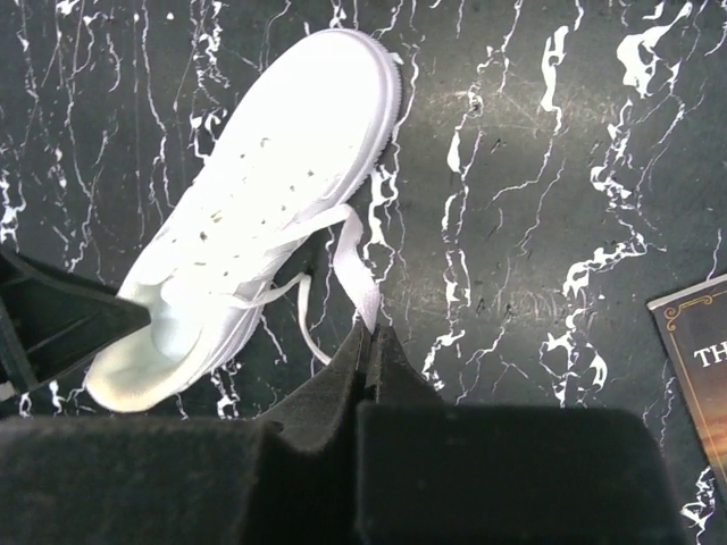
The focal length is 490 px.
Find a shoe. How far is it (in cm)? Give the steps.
Location: (255, 216)
Endpoints: (196, 380), (398, 73)
Size in the image = √((398 − 196)² + (380 − 73)²) = 367 px
True size ≈ 24.1 cm
Depth = focal length × true size ÷ size in the image = 490 × 24.1 ÷ 367 = 32.2 cm
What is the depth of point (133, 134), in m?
0.378
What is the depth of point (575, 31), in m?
0.314
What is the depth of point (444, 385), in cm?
39.5
